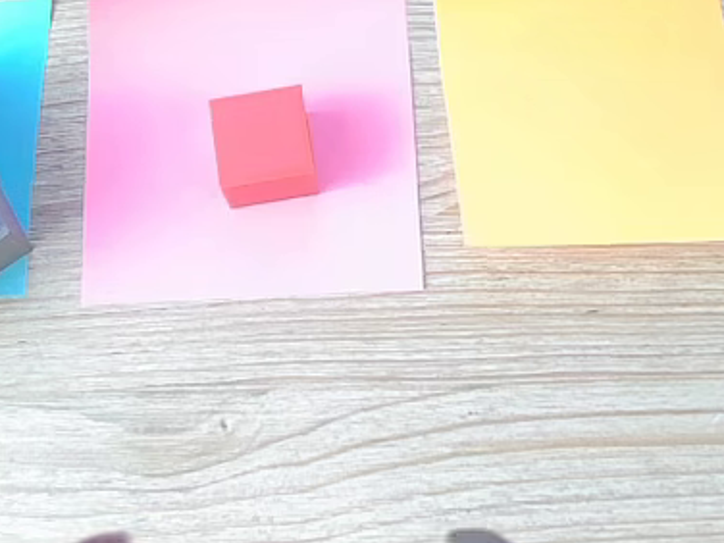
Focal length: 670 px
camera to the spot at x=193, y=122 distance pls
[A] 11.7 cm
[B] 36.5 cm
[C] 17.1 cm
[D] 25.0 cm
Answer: [B]
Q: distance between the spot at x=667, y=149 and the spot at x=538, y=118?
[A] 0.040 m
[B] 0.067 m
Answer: [B]
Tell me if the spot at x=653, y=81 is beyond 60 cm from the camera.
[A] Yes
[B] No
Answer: [B]
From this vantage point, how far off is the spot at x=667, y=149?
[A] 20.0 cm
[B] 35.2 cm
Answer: [B]
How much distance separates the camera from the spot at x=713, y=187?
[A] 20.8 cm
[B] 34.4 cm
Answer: [B]
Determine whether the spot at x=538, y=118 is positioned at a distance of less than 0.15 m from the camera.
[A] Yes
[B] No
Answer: [B]
